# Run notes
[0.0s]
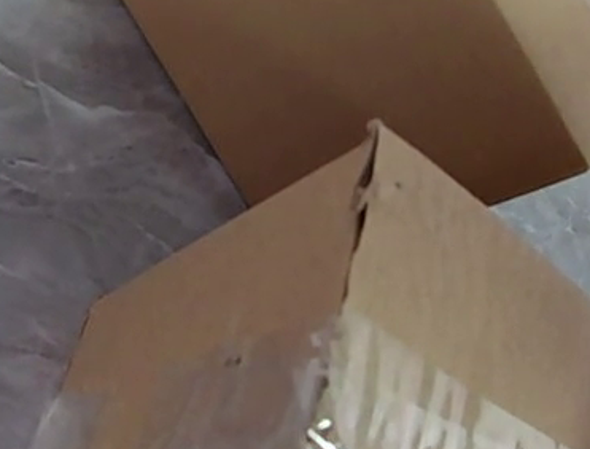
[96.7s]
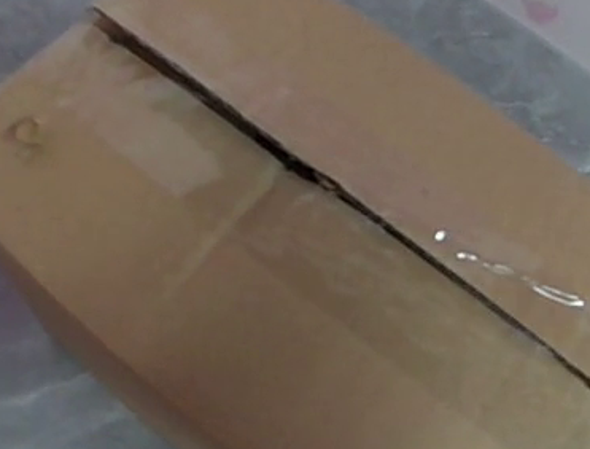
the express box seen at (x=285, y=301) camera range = 16.0 cm
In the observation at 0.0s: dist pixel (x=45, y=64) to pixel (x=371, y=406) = 21.7 cm
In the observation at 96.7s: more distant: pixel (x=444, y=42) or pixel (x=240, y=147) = pixel (x=444, y=42)
